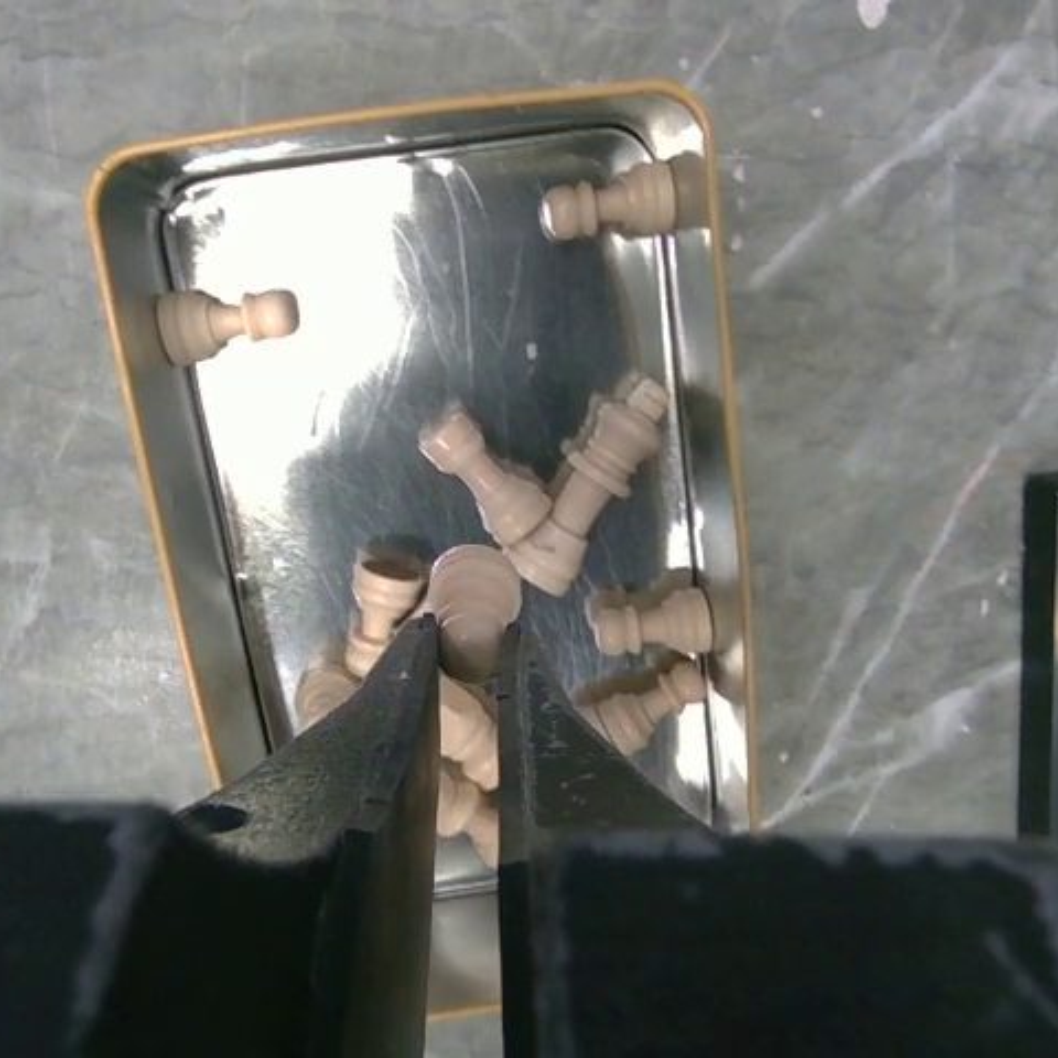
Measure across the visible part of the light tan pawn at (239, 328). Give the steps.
True size ~ 2.9 cm
Endpoints: (159, 328), (296, 328)
Size in pixels = 296 - 159 = 137 px
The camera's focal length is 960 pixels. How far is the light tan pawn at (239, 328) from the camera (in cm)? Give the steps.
Depth = focal length * true size / size in pixels = 960 * 2.9 / 137 = 20.3 cm
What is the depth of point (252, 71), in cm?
21.1
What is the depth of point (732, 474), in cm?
21.5
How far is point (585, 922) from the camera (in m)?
0.032
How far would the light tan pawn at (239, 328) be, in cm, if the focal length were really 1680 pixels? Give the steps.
Depth = focal length * true size / size in pixels = 1680 * 2.9 / 137 = 35.6 cm
